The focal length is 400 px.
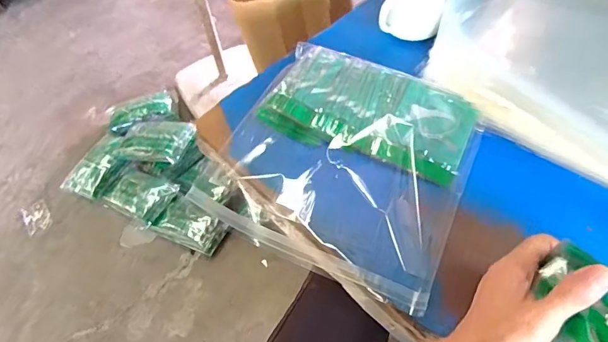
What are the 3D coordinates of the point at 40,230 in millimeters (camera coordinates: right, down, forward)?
(-889, 201, 1364)

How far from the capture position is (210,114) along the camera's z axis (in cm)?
58.7

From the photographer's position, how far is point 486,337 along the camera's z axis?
1.075 feet

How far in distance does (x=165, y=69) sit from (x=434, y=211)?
1.53 meters

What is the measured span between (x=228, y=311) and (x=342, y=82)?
0.85 metres

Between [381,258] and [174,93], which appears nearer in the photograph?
[381,258]

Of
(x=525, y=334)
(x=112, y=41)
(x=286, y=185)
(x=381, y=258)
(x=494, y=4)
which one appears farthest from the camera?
(x=112, y=41)

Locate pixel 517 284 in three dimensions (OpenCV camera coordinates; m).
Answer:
(0.174, 0.092, 0.330)

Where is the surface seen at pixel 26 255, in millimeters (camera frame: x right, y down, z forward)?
(-912, 278, 1329)

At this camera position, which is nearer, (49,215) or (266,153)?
(266,153)

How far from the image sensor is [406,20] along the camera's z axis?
61.7 centimetres

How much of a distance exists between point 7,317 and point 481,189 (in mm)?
1395

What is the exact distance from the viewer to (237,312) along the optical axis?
1.18m

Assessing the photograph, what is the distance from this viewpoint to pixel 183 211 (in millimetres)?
1283

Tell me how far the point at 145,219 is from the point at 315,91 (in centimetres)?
93.0

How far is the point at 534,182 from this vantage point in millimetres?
515

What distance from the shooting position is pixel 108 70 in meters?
1.68

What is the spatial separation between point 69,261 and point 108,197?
231 mm

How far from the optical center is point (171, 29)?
166.3 cm

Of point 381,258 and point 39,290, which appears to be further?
point 39,290

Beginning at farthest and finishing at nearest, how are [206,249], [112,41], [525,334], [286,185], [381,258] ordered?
[112,41], [206,249], [286,185], [381,258], [525,334]

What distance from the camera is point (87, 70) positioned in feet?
5.46

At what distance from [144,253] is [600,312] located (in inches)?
48.63
